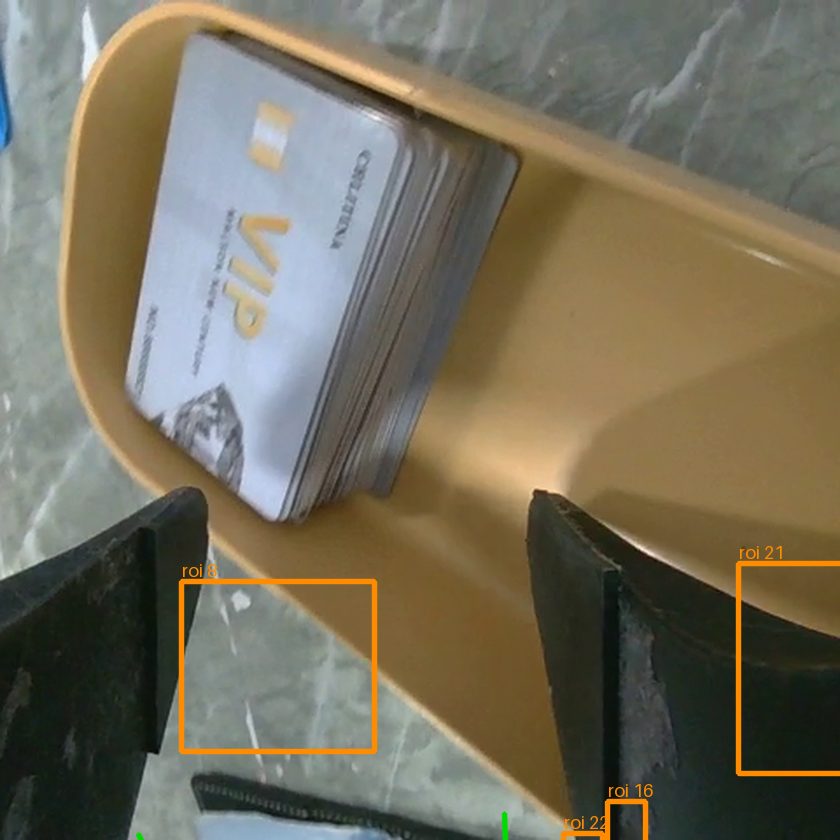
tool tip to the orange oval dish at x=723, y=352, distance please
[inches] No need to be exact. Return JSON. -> {"estimate_in": 3}
